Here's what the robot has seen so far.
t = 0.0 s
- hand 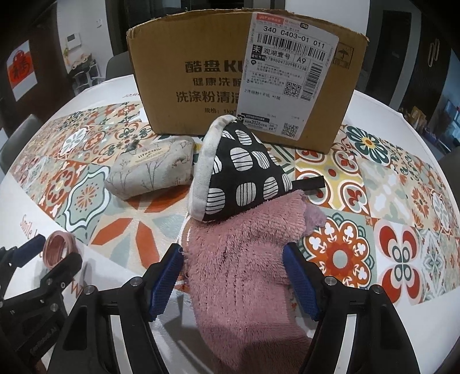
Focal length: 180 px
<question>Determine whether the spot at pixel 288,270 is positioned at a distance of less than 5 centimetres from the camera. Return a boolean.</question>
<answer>False</answer>
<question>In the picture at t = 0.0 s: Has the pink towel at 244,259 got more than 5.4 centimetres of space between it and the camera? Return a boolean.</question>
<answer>True</answer>
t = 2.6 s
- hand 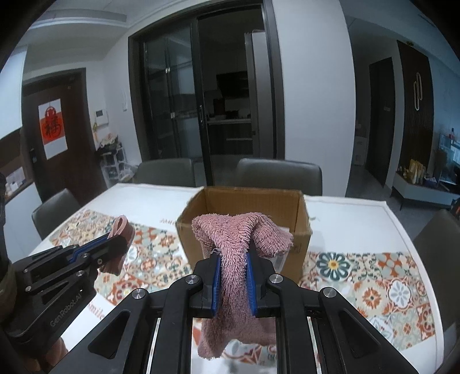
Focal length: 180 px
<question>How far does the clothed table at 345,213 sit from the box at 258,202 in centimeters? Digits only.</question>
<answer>35.3</answer>
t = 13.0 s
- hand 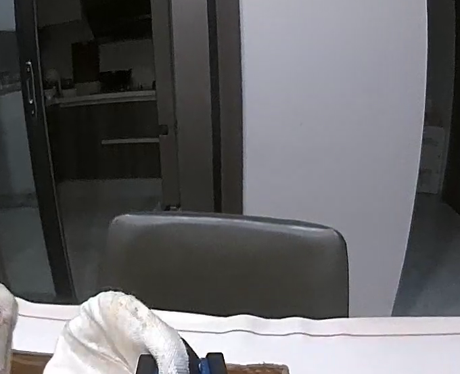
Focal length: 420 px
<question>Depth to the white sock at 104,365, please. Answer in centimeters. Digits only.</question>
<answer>12.4</answer>
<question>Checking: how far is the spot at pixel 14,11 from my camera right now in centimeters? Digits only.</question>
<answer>128.3</answer>
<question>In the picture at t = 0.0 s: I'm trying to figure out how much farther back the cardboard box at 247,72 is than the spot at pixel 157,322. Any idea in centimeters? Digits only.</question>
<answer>3.3</answer>
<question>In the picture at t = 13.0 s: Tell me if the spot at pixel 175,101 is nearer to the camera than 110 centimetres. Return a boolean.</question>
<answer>False</answer>
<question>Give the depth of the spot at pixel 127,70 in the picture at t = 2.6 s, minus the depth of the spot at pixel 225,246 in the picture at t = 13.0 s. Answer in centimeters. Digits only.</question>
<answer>74.2</answer>
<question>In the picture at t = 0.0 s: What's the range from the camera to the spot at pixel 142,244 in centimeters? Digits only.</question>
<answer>13.2</answer>
